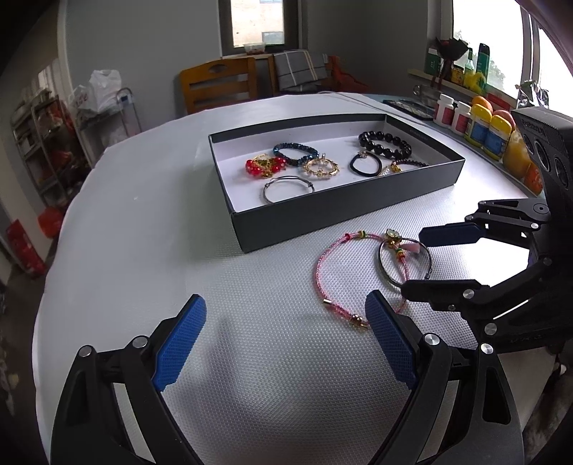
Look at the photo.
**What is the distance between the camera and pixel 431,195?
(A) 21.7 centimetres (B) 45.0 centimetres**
A

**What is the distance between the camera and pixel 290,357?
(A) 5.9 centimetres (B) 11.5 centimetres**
B

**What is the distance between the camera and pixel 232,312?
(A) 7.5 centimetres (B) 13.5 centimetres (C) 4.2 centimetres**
B

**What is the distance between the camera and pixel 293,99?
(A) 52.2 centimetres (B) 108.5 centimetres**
A

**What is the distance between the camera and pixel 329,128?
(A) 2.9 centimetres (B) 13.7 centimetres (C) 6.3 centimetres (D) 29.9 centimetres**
D

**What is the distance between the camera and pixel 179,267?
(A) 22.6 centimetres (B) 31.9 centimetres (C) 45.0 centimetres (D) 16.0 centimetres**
D

